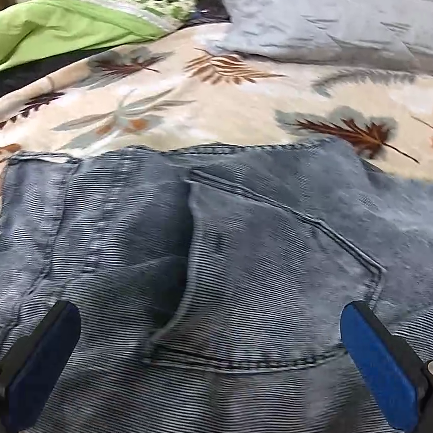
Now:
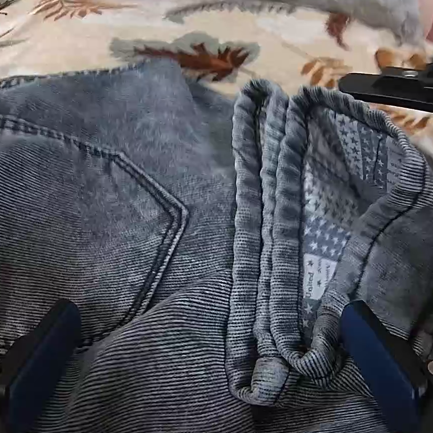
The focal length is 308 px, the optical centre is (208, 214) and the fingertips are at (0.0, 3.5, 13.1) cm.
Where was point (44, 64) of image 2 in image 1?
[218, 129]
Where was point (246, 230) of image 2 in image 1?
[429, 284]
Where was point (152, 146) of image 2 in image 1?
[349, 218]
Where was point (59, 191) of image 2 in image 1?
[284, 249]
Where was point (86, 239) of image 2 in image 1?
[304, 287]
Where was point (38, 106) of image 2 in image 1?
[254, 177]
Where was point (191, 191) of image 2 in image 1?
[385, 256]
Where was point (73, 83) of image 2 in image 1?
[273, 157]
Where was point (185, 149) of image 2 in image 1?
[376, 222]
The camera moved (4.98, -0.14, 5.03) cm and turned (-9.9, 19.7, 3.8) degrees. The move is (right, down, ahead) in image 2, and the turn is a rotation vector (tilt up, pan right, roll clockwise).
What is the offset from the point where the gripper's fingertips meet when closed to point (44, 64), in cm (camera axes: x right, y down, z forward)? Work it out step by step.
Same point in image 1: (218, 129)
Lens distortion: too large to triangulate
Estimated depth ~ 22.1 cm
Right of the camera ~ -14.5 cm
Down from the camera ~ -13.4 cm
From the fingertips = (right, down, depth) - fingertips = (-14.5, -13.4, 22.1) - (0.0, 3.5, 13.1) = (-14.5, -16.9, 9.0) cm
Would the fingertips close on that exact spot? no
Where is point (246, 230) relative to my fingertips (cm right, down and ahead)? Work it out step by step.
Same point in image 1: (429, 284)
Lens distortion: too large to triangulate
Estimated depth ~ 12.4 cm
Right of the camera = (x - centre x) * depth / focal length = (246 - 208) * 12.4 / 308 = 1.5 cm
Down from the camera = (y - centre y) * depth / focal length = (230 - 214) * 12.4 / 308 = 0.6 cm
From the fingertips = (right, down, depth) - fingertips = (1.5, 0.6, 12.4) - (0.0, 3.5, 13.1) = (1.5, -2.9, -0.7) cm
Would the fingertips close on that exact spot? no
